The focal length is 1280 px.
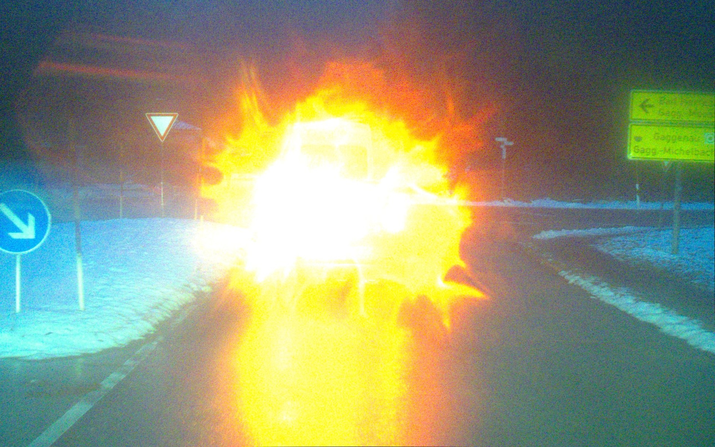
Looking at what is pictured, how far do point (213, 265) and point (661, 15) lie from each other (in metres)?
10.4

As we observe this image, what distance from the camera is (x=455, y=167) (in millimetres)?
69502

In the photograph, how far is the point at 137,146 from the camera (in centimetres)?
3254

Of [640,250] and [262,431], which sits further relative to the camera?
[640,250]

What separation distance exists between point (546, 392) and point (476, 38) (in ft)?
193

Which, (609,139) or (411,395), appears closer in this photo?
(411,395)

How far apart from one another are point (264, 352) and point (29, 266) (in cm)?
234

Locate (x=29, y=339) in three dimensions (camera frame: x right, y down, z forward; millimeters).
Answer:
(-2919, 1073, 11440)

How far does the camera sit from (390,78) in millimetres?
71668

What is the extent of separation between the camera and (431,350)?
38.5 ft

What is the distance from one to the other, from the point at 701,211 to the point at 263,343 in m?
14.4

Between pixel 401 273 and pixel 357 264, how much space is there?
57 cm

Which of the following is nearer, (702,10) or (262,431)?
(262,431)

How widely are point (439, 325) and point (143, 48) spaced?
2079cm

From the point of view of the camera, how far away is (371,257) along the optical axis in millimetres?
15701

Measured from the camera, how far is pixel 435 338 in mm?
12839

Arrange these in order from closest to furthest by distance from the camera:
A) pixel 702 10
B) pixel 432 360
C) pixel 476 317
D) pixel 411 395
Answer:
pixel 411 395 → pixel 432 360 → pixel 476 317 → pixel 702 10

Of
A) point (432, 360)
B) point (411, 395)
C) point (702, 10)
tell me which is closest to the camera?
point (411, 395)

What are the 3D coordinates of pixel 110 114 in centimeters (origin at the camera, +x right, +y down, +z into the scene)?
(-630, -267, 3278)

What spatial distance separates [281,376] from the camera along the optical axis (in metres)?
10.0

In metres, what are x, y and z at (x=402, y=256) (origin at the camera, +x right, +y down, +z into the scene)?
(0.58, 0.46, 15.84)

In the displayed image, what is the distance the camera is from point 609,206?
24748 millimetres

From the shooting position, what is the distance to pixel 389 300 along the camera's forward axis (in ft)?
52.3
